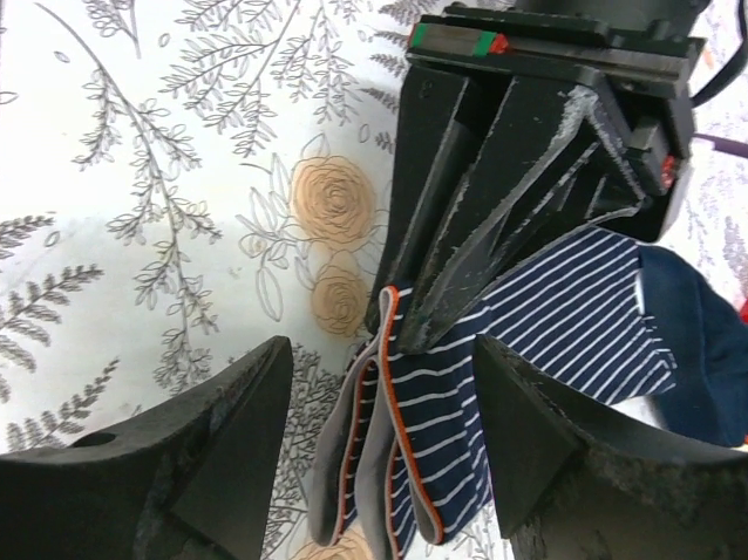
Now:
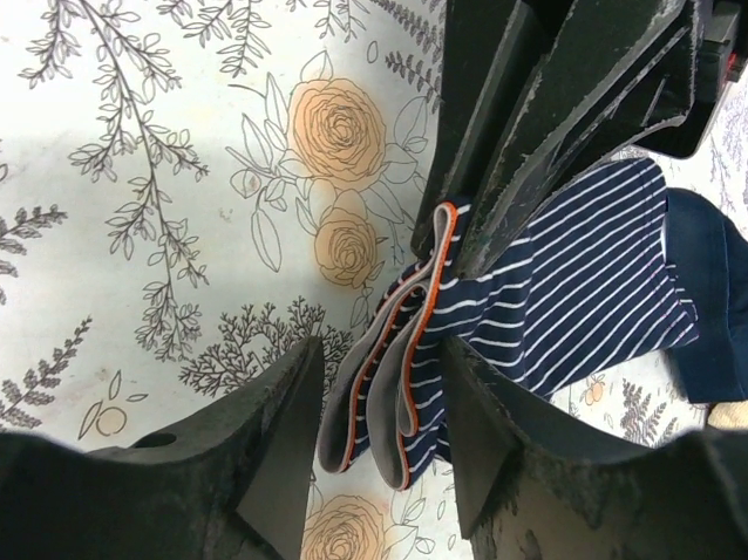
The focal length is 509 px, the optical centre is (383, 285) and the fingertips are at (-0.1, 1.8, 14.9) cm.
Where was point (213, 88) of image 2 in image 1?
[227, 167]
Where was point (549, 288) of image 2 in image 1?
[528, 342]
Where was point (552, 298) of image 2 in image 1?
[532, 350]
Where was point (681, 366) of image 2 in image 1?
[667, 413]
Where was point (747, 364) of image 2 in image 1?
[729, 411]
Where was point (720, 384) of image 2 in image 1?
[706, 431]
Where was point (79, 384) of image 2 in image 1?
[105, 416]
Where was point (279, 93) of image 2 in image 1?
[283, 169]
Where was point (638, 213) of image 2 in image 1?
[611, 271]
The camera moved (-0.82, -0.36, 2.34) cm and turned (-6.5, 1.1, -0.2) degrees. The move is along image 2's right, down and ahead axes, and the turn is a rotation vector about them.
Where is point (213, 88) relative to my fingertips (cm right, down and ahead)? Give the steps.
Same point in image 1: (227, 167)
Lens distortion: small
Corrected for the turn = (227, 167) rotated by (6.5, -1.1, 0.2) degrees = (211, 103)
Shift in y = 103 − 88 = 15 px
Pixels from centre = 103 − 285 = -182 px
Depth = (focal length × move down − pixels from centre × move ahead) / shift = (509 × (-0.36) − (-182) × 2.34) / 15 = (-183.24 − (-425.88)) / 15 = 242.64 / 15 = 16.2 cm
Right of the camera = (x − centre x) × depth / focal length = (213 − 383) × 16.2 / 509 = -5.4 cm
Down from the camera = (y − centre y) × depth / focal length = (88 − 285) × 16.2 / 509 = -6.3 cm
Offset = (right, down, depth) − fingertips = (-5.4, -6.3, 16.2) − (-0.1, 1.8, 14.9) = (-5.3, -8.1, 1.3) cm
Between the fingers? no
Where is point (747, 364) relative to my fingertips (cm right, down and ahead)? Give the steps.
Same point in image 1: (729, 411)
Lens distortion: small
Corrected for the turn = (729, 411) rotated by (6.5, -1.1, 0.2) degrees = (707, 351)
Shift in x = 707 − 747 = -40 px
Pixels from centre = 707 − 383 = 324 px
Depth = (focal length × move right − pixels from centre × move ahead) / shift = (509 × (-0.82) − 324 × 2.34) / (-40) = (-417.38 − 758.16) / (-40) = -1175.54 / (-40) = 29.4 cm
Right of the camera ≈ 21.3 cm
Down from the camera ≈ 4.7 cm
Offset = (right, down, depth) − fingertips = (21.3, 4.7, 29.4) − (-0.1, 1.8, 14.9) = (21.4, 2.9, 14.5) cm
Between the fingers? no
